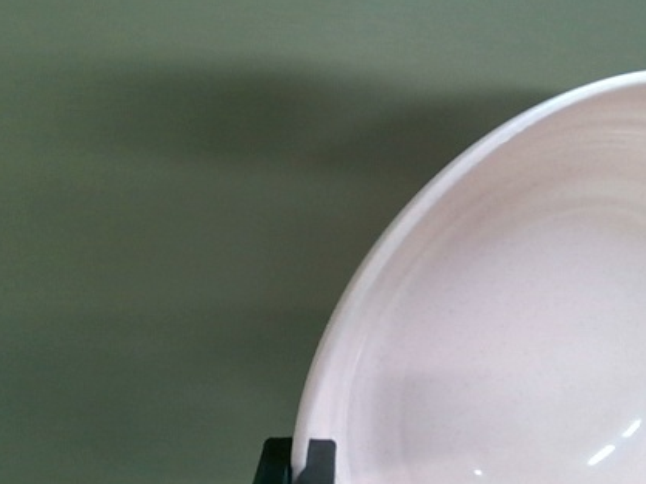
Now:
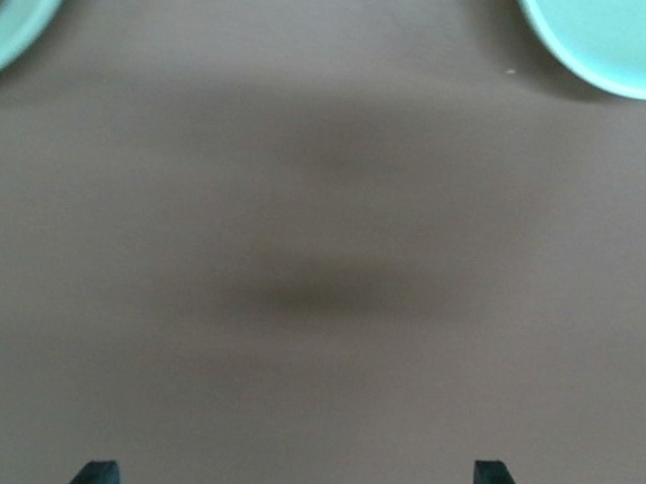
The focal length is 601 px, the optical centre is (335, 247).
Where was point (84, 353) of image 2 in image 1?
out of view
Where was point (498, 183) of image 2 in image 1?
[238, 2]
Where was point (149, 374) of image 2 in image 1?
out of view
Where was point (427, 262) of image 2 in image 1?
[157, 127]
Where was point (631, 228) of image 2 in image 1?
[440, 65]
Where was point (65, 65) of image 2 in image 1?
out of view
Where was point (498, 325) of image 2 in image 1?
[274, 216]
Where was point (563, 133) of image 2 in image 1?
out of view
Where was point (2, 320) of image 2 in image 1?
out of view
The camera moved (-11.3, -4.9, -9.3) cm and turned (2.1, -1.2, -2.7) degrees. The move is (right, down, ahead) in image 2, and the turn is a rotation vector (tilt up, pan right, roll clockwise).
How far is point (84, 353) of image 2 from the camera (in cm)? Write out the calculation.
Match in image 1: out of view, so can't triangulate
Depth by eye ≈ 34.6 cm
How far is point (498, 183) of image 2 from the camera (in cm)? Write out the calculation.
Match in image 1: (238, 2)
Lens distortion: small
Without the rotation = (238, 2) rotated by (-2.1, 1.2, 2.7) degrees = (263, 24)
Shift in x = 263 − 498 = -235 px
Pixels from centre = 263 − 335 = -72 px
Depth = (focal length × move right − pixels from centre × move ahead) ÷ shift = (601 × (-11.3) − (-72) × (-9.3)) ÷ (-235) = (-6791.3 − 669.6) ÷ (-235) = -7460.9 ÷ (-235) = 31.7 cm
